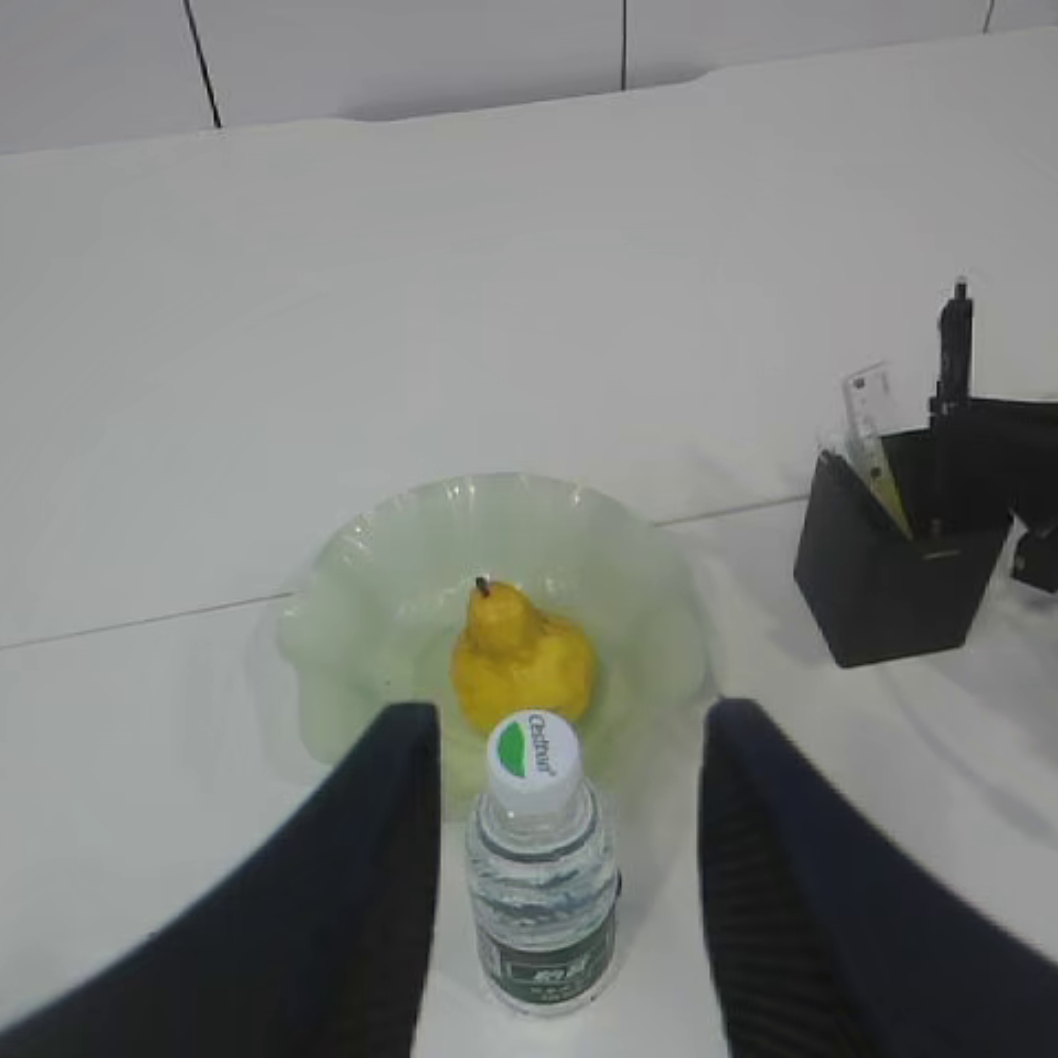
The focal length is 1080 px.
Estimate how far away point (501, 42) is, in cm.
104.4
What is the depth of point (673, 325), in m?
0.817
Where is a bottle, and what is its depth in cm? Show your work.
Location: (541, 869)
Edges: (468, 861), (613, 861)
Span in pixels = 613 − 468 = 145 px
True span ≈ 5.3 cm
Distance from the camera = focal length × true span ÷ span in pixels = 1080 × 5.3 ÷ 145 = 39.5 cm
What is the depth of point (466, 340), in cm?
81.0
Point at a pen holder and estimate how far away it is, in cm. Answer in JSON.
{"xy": [889, 596], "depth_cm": 54.9}
